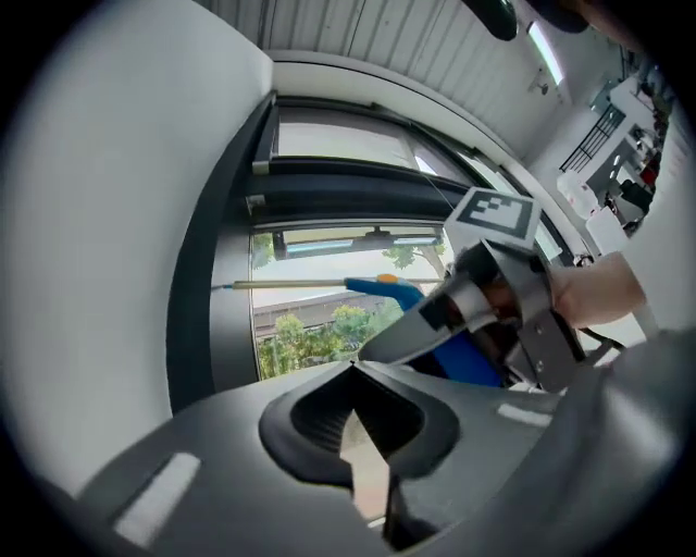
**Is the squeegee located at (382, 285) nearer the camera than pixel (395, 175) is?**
yes

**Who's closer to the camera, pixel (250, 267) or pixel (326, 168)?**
pixel (250, 267)

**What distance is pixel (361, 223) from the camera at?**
I'd say 36.3 centimeters.

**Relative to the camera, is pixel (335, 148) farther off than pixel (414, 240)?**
yes

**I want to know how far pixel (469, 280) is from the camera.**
Approximately 9.6 centimeters.

